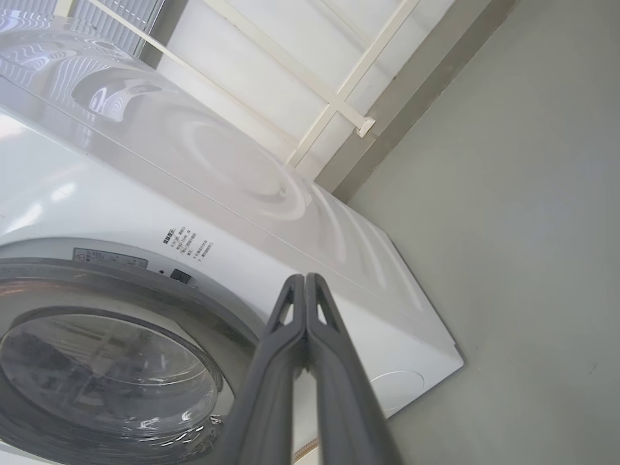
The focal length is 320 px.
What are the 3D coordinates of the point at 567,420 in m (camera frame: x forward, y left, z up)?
(0.378, -0.305, -0.223)

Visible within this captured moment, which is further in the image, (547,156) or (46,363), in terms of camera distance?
(547,156)

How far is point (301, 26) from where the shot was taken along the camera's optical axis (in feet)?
2.958

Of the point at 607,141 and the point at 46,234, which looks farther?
the point at 607,141

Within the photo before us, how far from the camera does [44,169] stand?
0.260 metres

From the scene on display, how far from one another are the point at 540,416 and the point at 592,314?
0.147 metres

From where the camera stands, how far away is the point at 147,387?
0.499m

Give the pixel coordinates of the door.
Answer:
(76, 361)

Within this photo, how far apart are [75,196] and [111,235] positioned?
0.048 m

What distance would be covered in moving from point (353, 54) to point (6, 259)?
0.985 m

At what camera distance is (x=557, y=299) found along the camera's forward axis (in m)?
0.459

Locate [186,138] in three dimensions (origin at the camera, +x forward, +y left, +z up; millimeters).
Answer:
(401, 159, 120)

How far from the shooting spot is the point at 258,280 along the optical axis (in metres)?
0.346

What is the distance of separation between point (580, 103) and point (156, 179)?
0.728 m

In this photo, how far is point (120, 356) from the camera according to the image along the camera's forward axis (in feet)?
1.483

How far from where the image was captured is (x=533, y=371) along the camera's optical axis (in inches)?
17.15

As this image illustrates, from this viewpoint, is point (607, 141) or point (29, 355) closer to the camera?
point (29, 355)

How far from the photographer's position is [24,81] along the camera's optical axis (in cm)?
27.1
